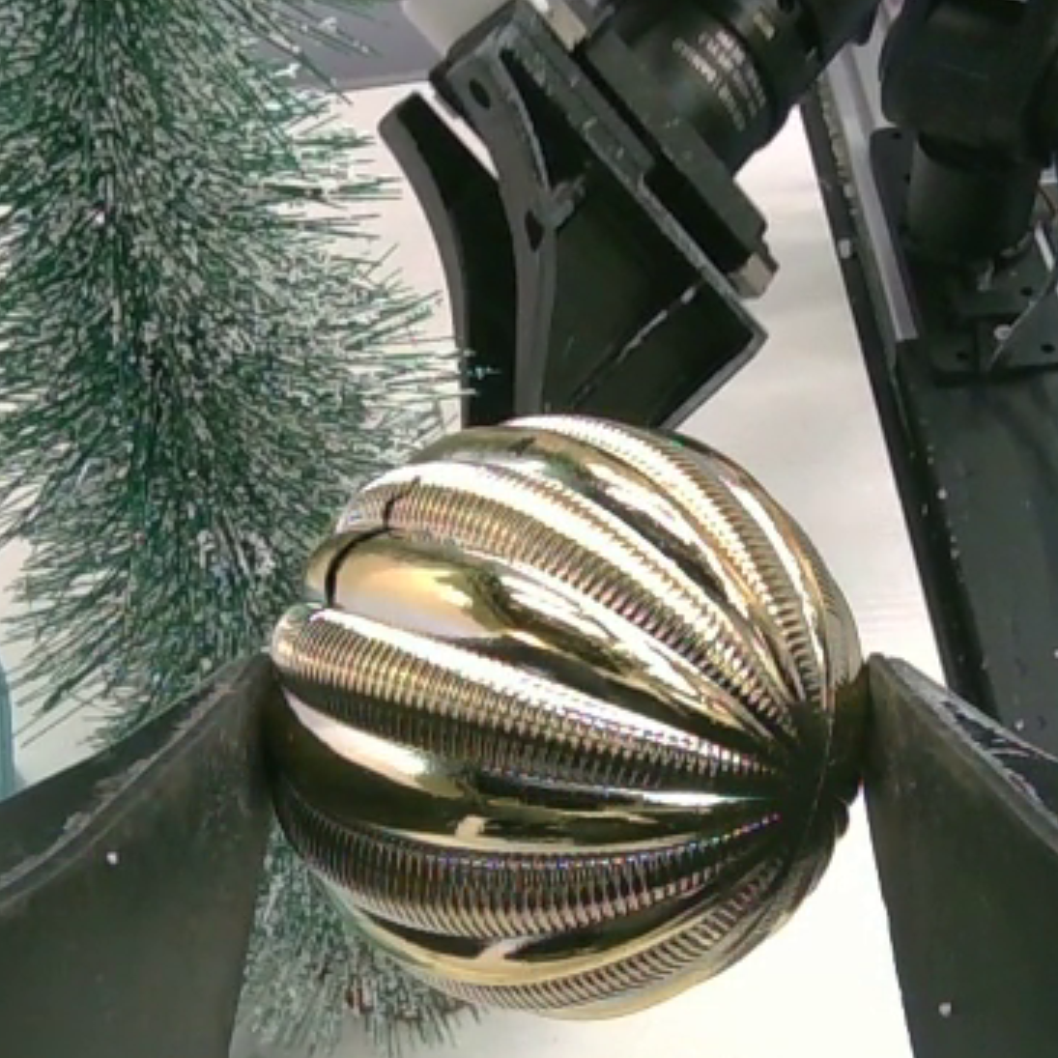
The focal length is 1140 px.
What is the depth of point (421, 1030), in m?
0.396
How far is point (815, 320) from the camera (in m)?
0.586
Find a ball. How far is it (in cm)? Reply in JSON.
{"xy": [569, 659], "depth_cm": 12.1}
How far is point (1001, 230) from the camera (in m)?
0.555
